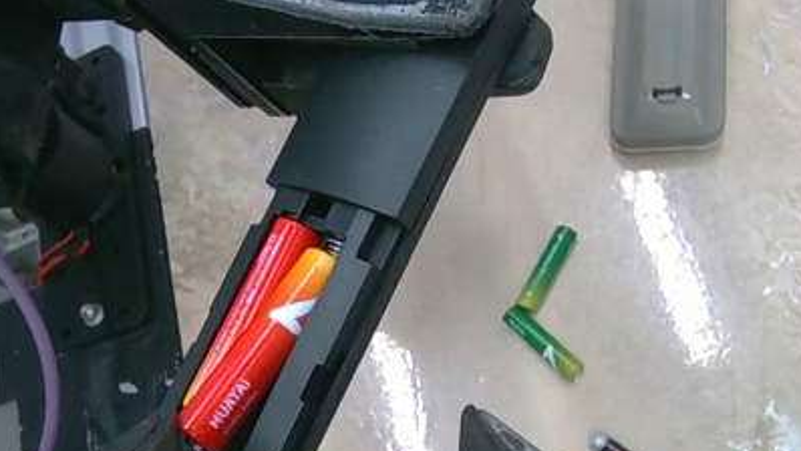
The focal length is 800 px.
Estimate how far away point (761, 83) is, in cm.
36.3
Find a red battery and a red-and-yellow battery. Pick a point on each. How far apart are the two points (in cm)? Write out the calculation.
Red battery: pixel (286, 238), depth ≈ 15.4 cm
Red-and-yellow battery: pixel (252, 367), depth ≈ 14.9 cm
Gap across the image ≈ 2.5 cm
Depth gap = 15.4 - 14.9 = 0.5 cm
Total distance = sqrt(gap across the image^2 + depth gap^2) = sqrt(2.5^2 + 0.5^2) = 2.5 cm
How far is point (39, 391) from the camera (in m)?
0.462
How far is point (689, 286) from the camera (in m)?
0.351
